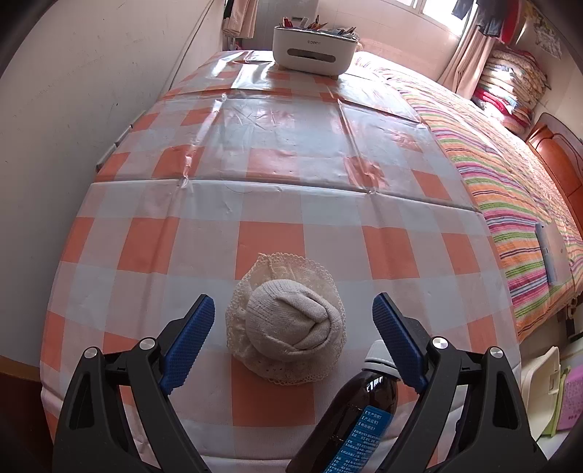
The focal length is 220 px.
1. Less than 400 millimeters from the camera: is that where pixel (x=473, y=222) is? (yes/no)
Yes.
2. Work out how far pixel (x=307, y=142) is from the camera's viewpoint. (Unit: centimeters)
Its depth is about 27.2 centimeters.
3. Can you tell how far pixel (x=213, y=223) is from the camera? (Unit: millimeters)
It's roughly 190 millimeters from the lens.
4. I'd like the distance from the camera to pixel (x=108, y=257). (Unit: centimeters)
That's 15.6 centimeters.
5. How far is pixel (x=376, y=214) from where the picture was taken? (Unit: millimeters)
Roughly 223 millimeters from the viewpoint.
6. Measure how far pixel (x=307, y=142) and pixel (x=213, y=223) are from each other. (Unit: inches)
About 6.5 inches, straight-line.
